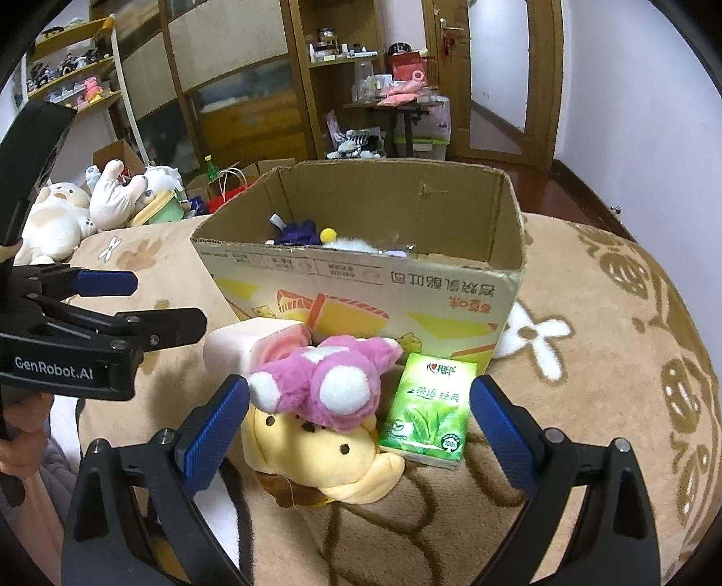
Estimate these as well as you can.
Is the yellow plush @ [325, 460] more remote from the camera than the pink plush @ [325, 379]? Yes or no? yes
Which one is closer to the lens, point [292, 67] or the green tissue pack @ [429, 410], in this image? the green tissue pack @ [429, 410]
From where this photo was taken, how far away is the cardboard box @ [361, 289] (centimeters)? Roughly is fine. ~17 centimeters
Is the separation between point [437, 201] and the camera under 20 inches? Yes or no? yes
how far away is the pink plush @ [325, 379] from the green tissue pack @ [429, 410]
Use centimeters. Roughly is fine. ~8 centimeters
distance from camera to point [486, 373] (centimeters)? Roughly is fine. ~20 centimeters
